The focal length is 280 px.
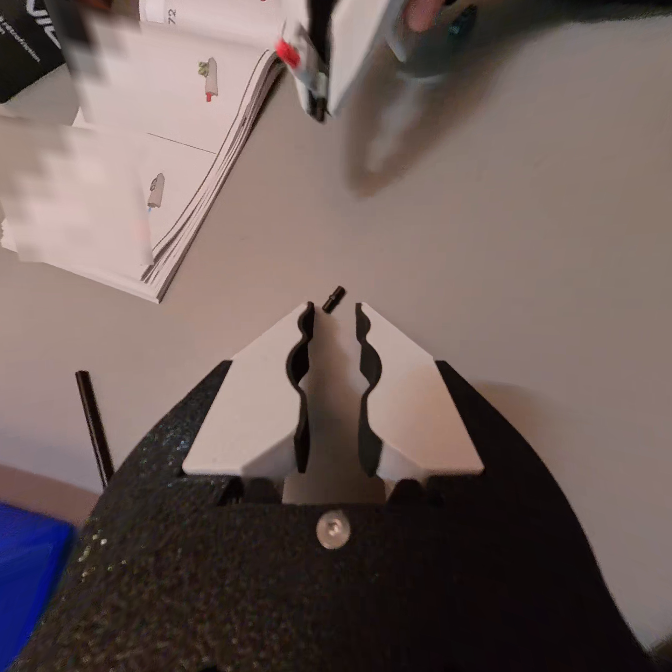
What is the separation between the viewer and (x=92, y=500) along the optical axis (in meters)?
0.141

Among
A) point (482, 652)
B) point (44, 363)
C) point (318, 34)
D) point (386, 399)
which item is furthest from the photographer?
point (44, 363)

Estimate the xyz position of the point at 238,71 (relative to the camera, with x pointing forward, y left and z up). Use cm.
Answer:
(18.9, 6.6, 17.7)

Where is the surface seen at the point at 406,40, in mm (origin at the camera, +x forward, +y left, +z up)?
(139, -35, 145)

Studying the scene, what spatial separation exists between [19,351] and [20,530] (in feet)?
0.327

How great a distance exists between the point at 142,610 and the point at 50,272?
220 mm

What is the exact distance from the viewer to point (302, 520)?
51mm

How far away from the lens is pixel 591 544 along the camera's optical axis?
119 mm

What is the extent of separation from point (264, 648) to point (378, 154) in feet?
0.706

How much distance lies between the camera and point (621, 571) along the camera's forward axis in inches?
4.55

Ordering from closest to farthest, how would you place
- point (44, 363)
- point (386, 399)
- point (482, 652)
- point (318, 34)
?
point (482, 652) < point (386, 399) < point (318, 34) < point (44, 363)

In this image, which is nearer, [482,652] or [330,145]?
[482,652]

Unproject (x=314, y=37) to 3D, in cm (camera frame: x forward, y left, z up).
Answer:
(11.3, 0.9, 12.0)

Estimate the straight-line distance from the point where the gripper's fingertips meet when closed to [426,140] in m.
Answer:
0.126

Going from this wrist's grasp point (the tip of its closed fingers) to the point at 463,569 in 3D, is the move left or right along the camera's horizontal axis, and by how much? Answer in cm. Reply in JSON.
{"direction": "right", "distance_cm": 2.1}

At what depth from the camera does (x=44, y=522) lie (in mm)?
134

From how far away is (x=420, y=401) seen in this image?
81 millimetres

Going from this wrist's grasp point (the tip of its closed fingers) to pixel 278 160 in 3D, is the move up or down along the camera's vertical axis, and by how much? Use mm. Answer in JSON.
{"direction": "up", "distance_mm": 101}

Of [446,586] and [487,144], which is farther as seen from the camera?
[487,144]

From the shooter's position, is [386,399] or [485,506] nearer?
[485,506]

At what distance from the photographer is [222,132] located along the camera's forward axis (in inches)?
7.44

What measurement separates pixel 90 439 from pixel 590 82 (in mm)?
362

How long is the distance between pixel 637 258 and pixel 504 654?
0.633 ft

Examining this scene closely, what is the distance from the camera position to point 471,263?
156mm

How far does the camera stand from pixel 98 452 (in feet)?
0.470

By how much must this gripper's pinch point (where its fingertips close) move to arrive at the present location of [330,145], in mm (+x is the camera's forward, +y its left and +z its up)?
(32, 3, 110)

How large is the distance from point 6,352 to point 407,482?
237 millimetres
